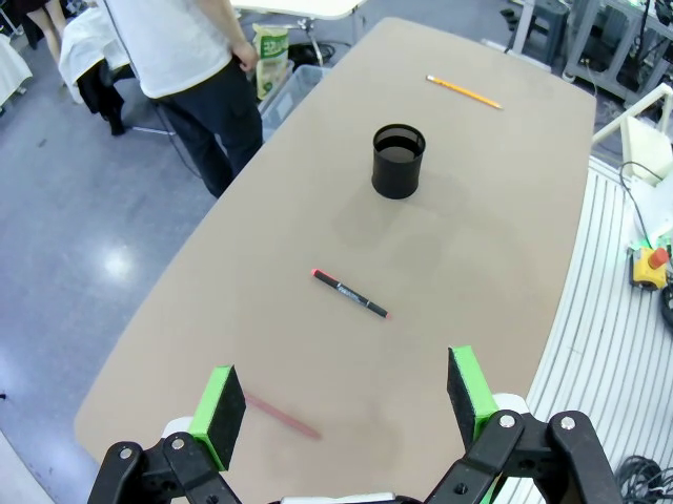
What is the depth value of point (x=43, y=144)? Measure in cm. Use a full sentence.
From the lens, point (x=43, y=144) is about 215.8 cm away.
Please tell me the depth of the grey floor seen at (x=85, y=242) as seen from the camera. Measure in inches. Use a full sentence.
Looking through the camera, the grey floor seen at (x=85, y=242) is about 69.3 in away.
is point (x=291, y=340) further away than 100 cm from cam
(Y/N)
N
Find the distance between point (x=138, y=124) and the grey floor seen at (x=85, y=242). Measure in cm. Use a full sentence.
The straight-line distance between point (x=138, y=124) and the grey floor seen at (x=85, y=242) is 84.3 cm.
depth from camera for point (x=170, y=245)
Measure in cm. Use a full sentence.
Measured from the camera, point (x=170, y=245) is 172.3 cm away.
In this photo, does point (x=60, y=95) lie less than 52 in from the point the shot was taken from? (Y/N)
N
